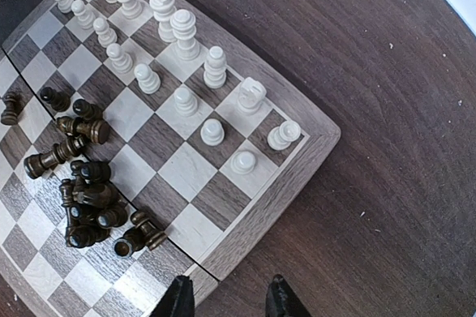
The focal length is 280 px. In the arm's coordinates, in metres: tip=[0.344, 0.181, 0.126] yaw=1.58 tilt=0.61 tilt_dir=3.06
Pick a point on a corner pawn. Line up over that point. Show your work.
Corner pawn: pixel (186, 101)
Where the gripper would land: (222, 244)
Error right in the image ≈ -0.023 m
Error up in the image ≈ 0.095 m
Image right, in the arm's axes = (cos(yaw), sin(yaw)) = (cos(1.58), sin(1.58)) = (-0.009, 1.000)
Image up, in the arm's axes = (-sin(yaw), cos(yaw)) = (-1.000, -0.009)
Move = error right * image right + error up * image up = -0.023 * (-0.009, 1.000) + 0.095 * (-1.000, -0.009) = (-0.095, -0.024) m
Target = tip + move = (0.344, 0.181) + (-0.095, -0.024) = (0.249, 0.157) m
Length of the move = sqrt((-0.095)^2 + (-0.024)^2) = 0.098 m
Lined up before the move (within 0.02 m)? 0.098 >= 0.02, so no
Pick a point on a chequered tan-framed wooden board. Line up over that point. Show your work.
Chequered tan-framed wooden board: pixel (215, 211)
Where the gripper would land: (222, 244)
Error right in the image ≈ -0.005 m
Error up in the image ≈ 0.023 m
Image right, in the arm's axes = (cos(yaw), sin(yaw)) = (cos(1.58), sin(1.58)) = (-0.009, 1.000)
Image up, in the arm's axes = (-sin(yaw), cos(yaw)) = (-1.000, -0.009)
Move = error right * image right + error up * image up = -0.005 * (-0.009, 1.000) + 0.023 * (-1.000, -0.009) = (-0.023, -0.005) m
Target = tip + move = (0.344, 0.181) + (-0.023, -0.005) = (0.321, 0.176) m
Length of the move = sqrt((-0.023)^2 + (-0.005)^2) = 0.024 m
Lined up before the move (within 0.02 m)? 0.024 >= 0.02, so no
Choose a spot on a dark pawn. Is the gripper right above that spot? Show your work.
Dark pawn: pixel (57, 100)
Where the gripper would land: (222, 244)
Error right in the image ≈ -0.119 m
Error up in the image ≈ 0.099 m
Image right, in the arm's axes = (cos(yaw), sin(yaw)) = (cos(1.58), sin(1.58)) = (-0.009, 1.000)
Image up, in the arm's axes = (-sin(yaw), cos(yaw)) = (-1.000, -0.009)
Move = error right * image right + error up * image up = -0.119 * (-0.009, 1.000) + 0.099 * (-1.000, -0.009) = (-0.098, -0.120) m
Target = tip + move = (0.344, 0.181) + (-0.098, -0.120) = (0.246, 0.061) m
Length of the move = sqrt((-0.098)^2 + (-0.120)^2) = 0.155 m
Lined up (within 0.02 m)? 0.155 >= 0.02, so no
